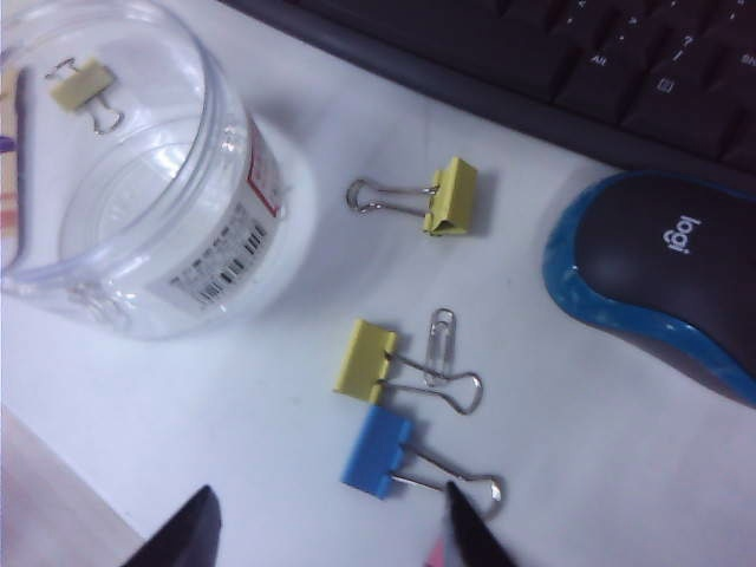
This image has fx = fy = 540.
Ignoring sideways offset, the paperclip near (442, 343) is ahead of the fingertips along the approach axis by 9 cm.
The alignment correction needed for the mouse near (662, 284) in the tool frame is 8 cm right and 0 cm up.
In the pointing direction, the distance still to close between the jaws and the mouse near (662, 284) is 6 cm.
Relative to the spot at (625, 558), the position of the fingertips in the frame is higher.
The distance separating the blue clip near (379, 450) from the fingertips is 8 cm.
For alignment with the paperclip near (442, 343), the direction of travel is right.
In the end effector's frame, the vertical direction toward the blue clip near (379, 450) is down.
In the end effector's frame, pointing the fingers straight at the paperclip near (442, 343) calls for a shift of 3 cm right and 3 cm down.
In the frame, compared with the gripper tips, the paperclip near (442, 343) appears higher.
